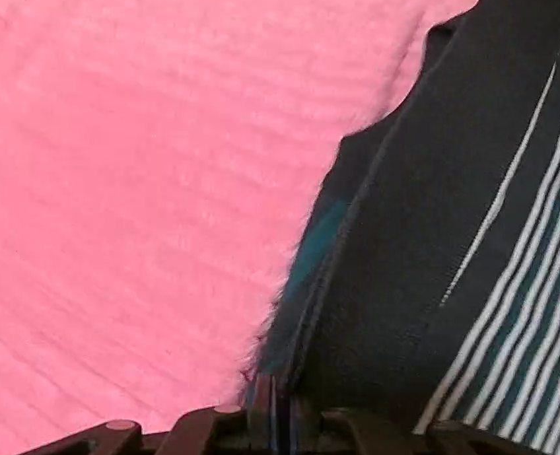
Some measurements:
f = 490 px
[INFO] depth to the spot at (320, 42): 13.0 in
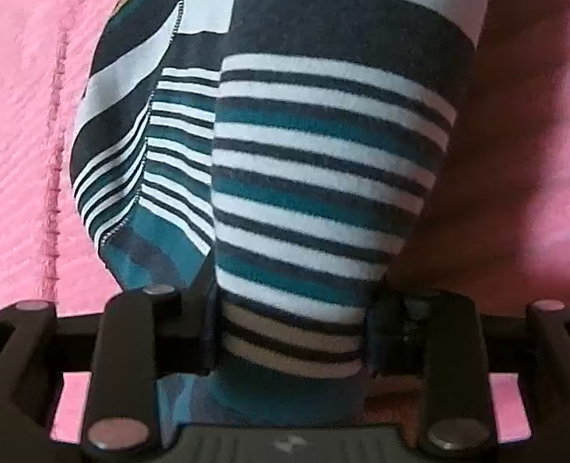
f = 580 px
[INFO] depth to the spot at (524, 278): 6.6 in
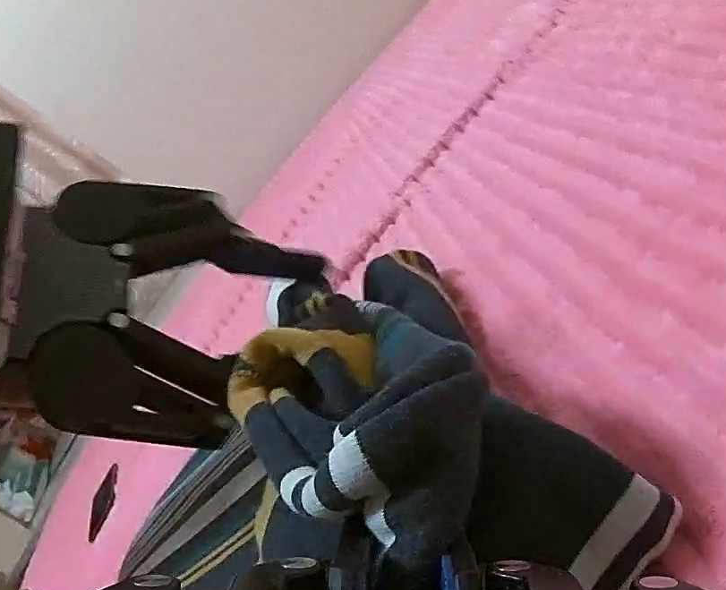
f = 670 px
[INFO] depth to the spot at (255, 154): 58.3 in
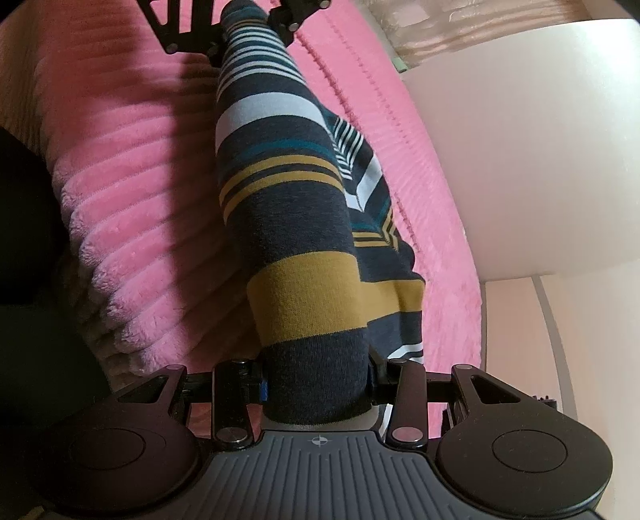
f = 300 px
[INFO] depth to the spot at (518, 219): 46.3 in
